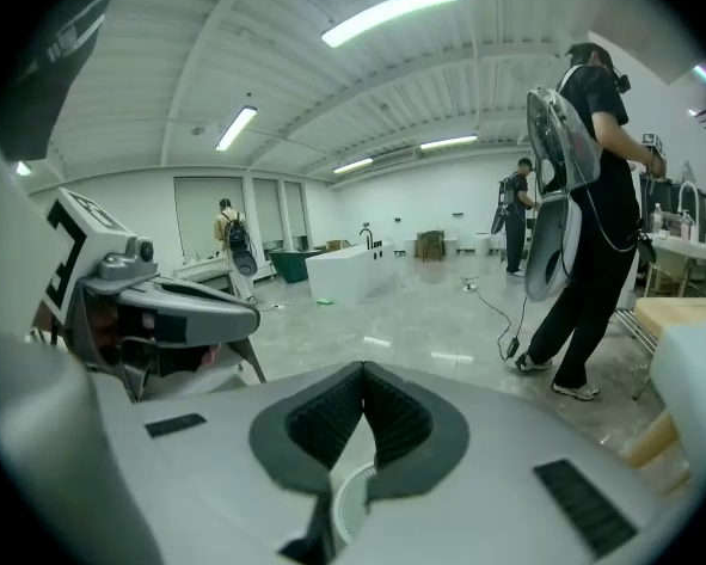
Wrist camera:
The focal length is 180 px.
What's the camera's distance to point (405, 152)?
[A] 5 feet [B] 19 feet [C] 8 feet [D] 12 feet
[D]
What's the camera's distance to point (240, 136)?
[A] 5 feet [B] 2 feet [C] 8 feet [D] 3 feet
[C]
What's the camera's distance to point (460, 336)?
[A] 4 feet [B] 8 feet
[A]
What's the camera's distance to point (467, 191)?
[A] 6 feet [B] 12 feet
[B]
